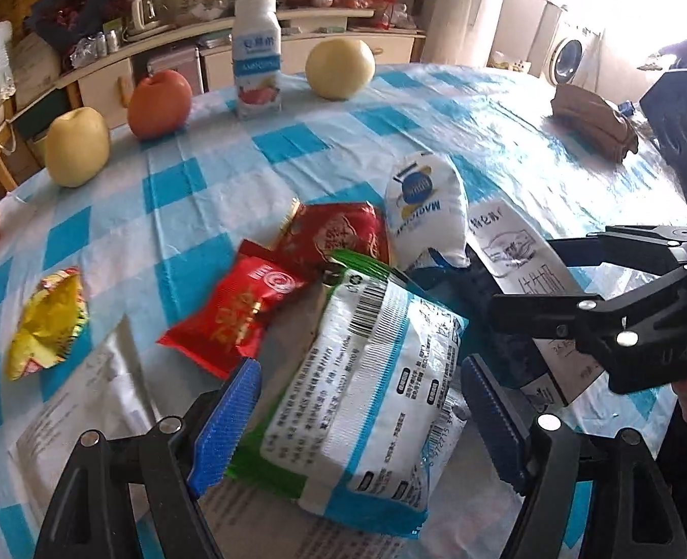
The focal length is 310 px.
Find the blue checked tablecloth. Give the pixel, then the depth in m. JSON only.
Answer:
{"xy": [208, 156], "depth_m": 0.249}

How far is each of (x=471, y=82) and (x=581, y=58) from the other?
245.0cm

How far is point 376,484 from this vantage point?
3.34 inches

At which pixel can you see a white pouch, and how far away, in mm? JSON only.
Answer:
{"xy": [424, 207], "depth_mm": 168}

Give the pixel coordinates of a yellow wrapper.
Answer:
(49, 324)

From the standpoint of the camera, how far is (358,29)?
116.8 centimetres

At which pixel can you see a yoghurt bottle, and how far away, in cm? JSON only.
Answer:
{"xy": [257, 60], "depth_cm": 24.1}

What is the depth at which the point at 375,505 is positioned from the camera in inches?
3.33

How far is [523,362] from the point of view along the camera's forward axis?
135 mm

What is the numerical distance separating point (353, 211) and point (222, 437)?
13.2 cm

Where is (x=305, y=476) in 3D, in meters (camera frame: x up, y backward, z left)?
(-0.065, -0.088, 0.013)

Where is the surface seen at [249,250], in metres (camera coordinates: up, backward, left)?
(0.017, -0.177, 0.055)

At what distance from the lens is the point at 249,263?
6.37 inches

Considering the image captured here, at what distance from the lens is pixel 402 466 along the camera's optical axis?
0.088 meters

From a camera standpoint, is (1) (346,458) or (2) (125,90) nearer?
(1) (346,458)

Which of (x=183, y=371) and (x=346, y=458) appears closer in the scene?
(x=346, y=458)

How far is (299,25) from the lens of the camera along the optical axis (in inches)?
41.52

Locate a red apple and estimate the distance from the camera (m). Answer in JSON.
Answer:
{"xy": [158, 102], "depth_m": 0.238}

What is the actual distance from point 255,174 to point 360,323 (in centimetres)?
17.1

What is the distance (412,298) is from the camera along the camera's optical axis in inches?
5.25

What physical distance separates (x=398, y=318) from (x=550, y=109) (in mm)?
597

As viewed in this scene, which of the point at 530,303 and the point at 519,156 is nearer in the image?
the point at 530,303

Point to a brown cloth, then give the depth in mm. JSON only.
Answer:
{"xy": [595, 120], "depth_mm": 342}
